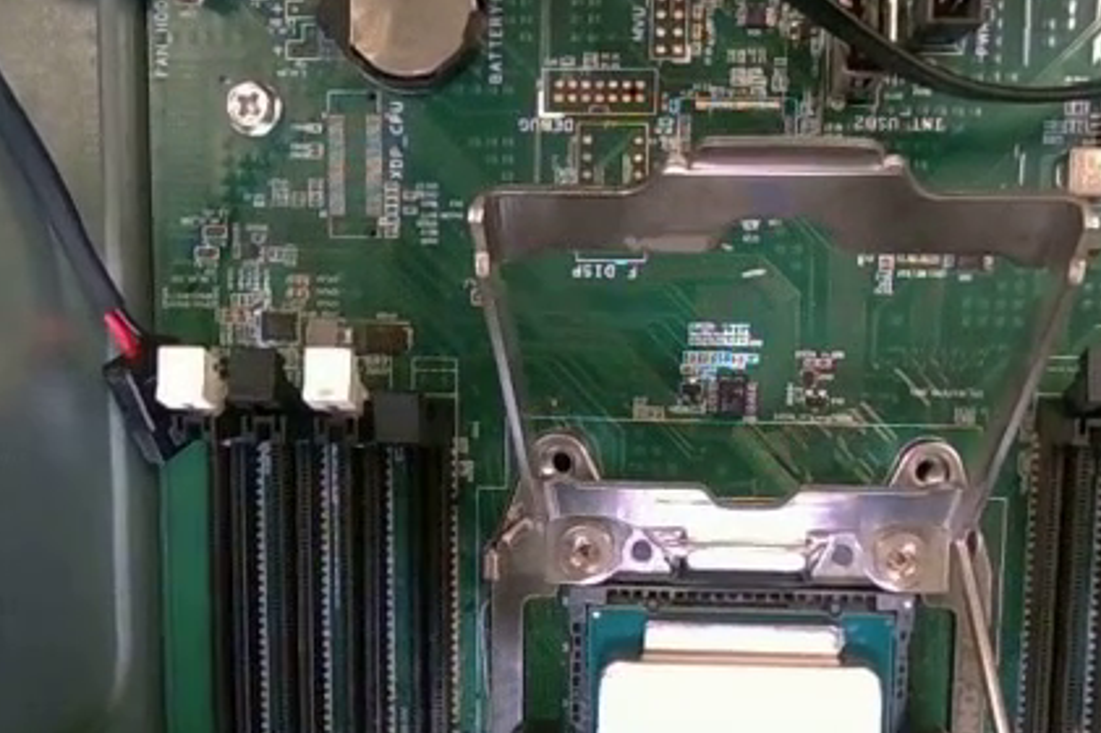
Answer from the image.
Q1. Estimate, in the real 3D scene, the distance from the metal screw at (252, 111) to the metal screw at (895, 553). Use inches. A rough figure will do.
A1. 5 inches

